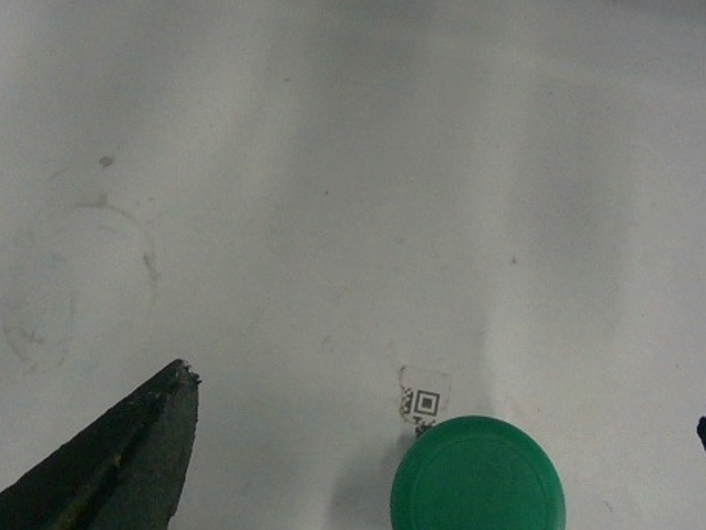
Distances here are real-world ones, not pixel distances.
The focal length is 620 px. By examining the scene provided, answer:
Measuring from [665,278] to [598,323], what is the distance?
3.3 cm

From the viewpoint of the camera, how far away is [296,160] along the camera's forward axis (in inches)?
9.64

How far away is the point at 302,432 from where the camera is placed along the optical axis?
21.0 cm

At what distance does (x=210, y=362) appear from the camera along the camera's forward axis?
0.723ft

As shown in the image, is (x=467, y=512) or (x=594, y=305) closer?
(x=467, y=512)

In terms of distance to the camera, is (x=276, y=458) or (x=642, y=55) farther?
(x=642, y=55)

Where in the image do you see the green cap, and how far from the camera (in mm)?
[478, 504], 131 mm

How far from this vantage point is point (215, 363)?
0.722 ft

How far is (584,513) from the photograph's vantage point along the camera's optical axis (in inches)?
7.75

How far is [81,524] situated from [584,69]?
0.821ft

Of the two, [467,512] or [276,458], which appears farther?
[276,458]

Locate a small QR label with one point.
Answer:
(424, 400)

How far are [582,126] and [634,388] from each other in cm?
10.6

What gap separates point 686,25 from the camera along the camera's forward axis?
26.0 centimetres

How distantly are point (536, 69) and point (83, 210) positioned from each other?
19.3 cm

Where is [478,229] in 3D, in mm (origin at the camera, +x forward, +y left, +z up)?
(231, -48, 14)

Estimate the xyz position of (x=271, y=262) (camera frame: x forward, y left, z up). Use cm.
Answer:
(23.1, 3.0, 0.1)

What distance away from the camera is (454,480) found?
0.435 ft

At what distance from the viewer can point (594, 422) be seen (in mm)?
206
